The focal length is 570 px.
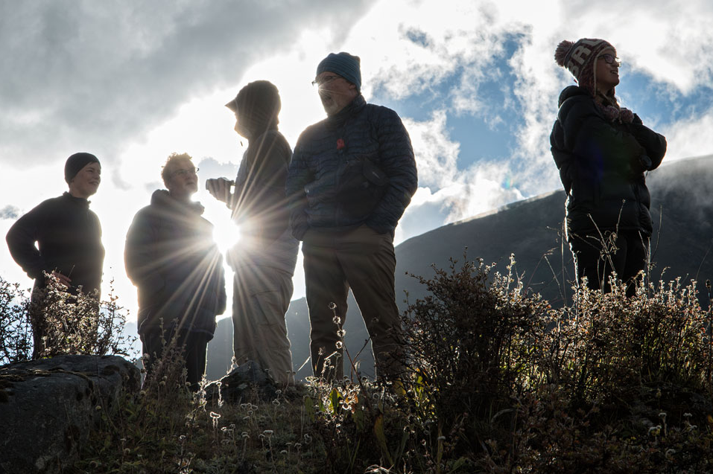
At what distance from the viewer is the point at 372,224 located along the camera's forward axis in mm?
4133

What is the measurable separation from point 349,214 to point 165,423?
1.90 m

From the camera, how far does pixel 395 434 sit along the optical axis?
2723mm

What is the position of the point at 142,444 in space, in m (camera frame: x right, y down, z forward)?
(-1.06, 1.03, 2.81)

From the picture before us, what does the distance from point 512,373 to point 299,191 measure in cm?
251

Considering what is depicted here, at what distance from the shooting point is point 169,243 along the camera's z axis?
5.16 meters

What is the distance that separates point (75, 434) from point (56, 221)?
3.51 meters

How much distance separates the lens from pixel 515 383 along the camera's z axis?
2678 millimetres

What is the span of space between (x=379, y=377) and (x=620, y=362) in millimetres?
1199

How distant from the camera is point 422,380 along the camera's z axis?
113 inches

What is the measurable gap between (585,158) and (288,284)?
2843 millimetres

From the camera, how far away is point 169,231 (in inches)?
205

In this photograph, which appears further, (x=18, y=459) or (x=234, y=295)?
(x=234, y=295)

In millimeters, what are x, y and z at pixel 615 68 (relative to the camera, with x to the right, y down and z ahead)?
(1976, -1290, 4316)

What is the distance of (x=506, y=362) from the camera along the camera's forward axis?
2807 millimetres

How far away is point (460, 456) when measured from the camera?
8.39 feet

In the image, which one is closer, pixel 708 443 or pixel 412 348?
pixel 708 443

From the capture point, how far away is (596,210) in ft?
13.3

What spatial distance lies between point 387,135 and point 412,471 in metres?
2.62

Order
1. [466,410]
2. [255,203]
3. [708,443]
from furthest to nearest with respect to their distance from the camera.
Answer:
[255,203] > [466,410] > [708,443]

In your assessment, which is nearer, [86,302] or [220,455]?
[220,455]

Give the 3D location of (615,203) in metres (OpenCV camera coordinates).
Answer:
(1.83, -0.24, 4.02)

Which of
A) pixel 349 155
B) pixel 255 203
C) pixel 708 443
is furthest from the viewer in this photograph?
pixel 255 203
